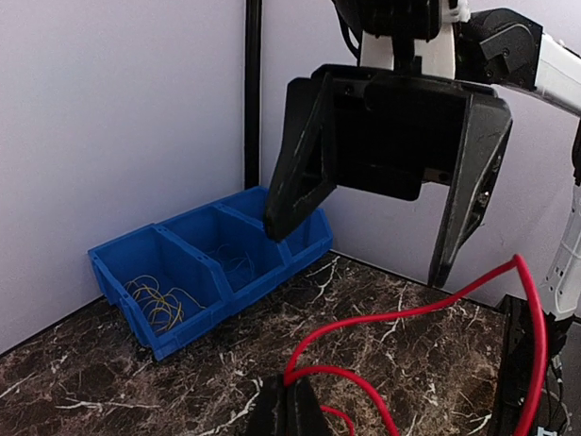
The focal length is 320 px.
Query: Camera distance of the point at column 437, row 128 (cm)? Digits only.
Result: 14.1
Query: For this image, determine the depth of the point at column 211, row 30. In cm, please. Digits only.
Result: 64.1
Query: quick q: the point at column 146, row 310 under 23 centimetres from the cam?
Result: no
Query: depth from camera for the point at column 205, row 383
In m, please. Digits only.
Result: 0.424
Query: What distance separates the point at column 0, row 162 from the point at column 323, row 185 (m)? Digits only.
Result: 0.508
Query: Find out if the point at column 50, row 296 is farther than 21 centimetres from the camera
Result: yes
